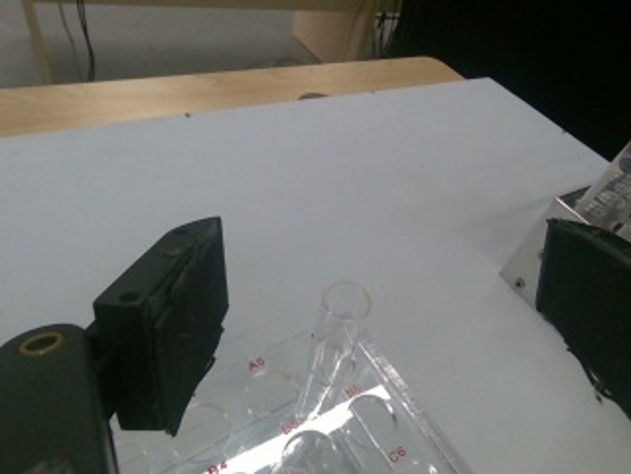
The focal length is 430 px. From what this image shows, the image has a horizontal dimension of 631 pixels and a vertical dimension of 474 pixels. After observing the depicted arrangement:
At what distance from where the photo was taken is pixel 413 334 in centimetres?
25.3

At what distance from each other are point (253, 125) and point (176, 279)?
1.049 feet

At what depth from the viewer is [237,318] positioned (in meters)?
0.24

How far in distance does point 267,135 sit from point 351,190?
91 mm

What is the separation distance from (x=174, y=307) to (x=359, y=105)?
0.40 m

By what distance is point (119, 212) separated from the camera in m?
0.28

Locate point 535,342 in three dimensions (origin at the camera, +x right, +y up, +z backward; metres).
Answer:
(0.139, -0.067, -0.263)

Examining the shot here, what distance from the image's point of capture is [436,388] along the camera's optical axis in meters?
0.23

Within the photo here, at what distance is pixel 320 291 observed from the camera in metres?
0.26

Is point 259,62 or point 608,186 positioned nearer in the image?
point 608,186

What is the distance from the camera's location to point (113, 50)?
6.042 feet

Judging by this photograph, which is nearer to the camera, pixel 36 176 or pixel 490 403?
pixel 490 403

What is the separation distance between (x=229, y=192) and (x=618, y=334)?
268mm

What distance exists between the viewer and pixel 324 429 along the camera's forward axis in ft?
0.45

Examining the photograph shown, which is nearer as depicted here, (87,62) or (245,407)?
(245,407)

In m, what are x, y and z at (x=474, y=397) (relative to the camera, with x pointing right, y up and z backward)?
(0.087, -0.088, -0.230)

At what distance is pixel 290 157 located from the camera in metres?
0.35

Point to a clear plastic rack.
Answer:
(395, 433)
